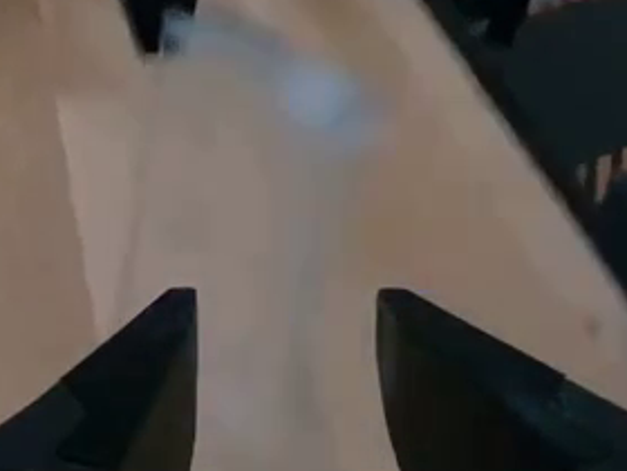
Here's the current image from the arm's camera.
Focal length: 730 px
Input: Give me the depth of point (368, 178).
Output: Depth: 39.6 centimetres.
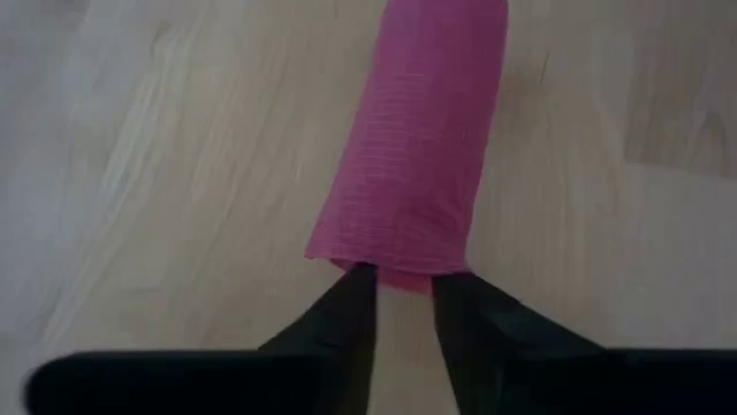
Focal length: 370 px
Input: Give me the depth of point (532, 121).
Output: Depth: 15.3 centimetres.
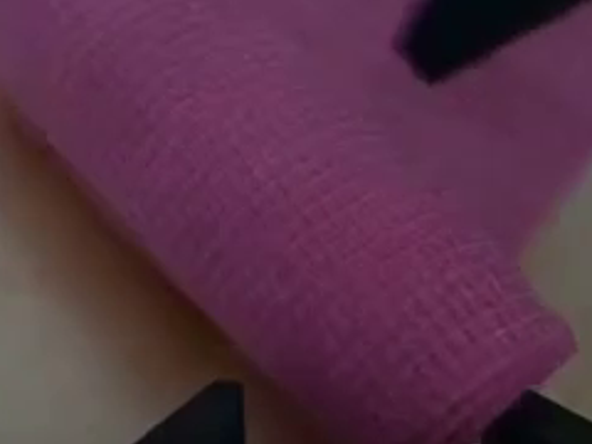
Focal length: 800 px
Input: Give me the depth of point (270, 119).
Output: Depth: 11.3 centimetres.
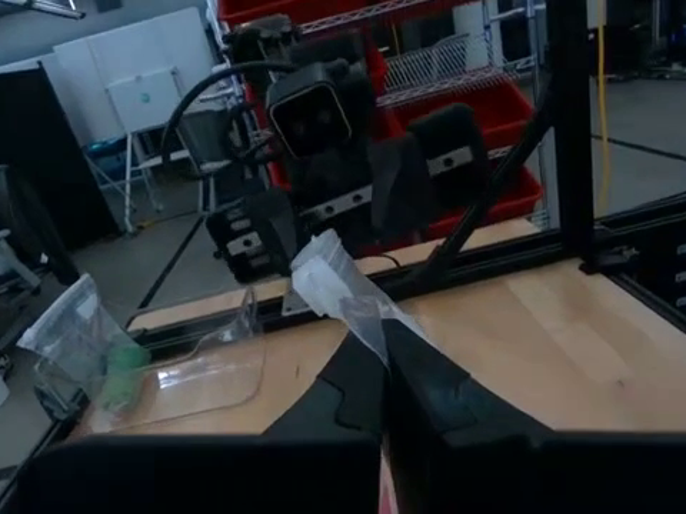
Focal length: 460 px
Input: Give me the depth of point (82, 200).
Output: Depth: 419.3 centimetres.
